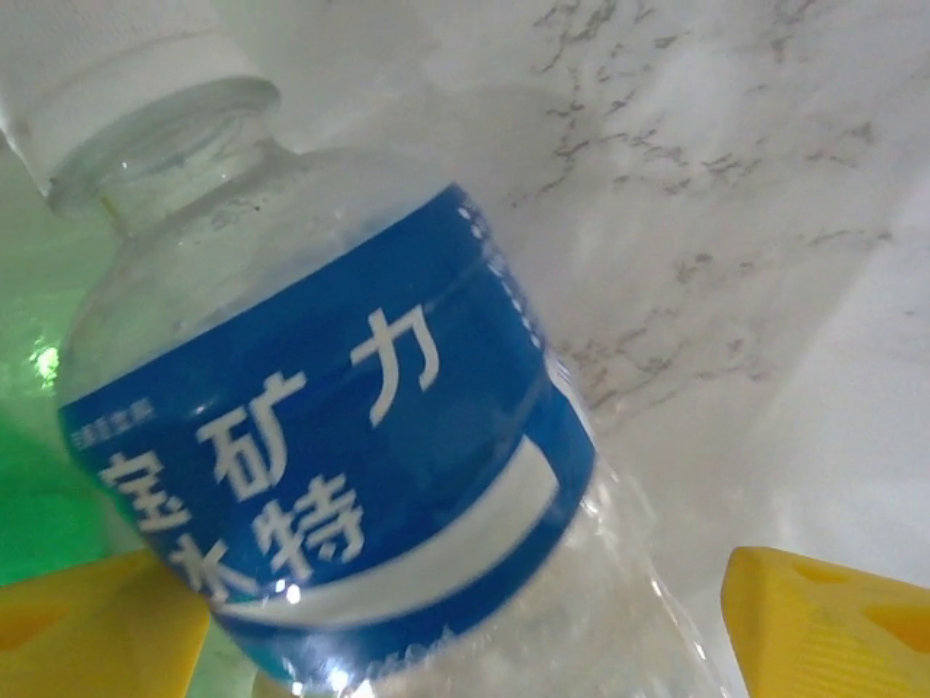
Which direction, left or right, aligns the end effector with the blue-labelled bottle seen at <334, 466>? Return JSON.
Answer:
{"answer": "left"}
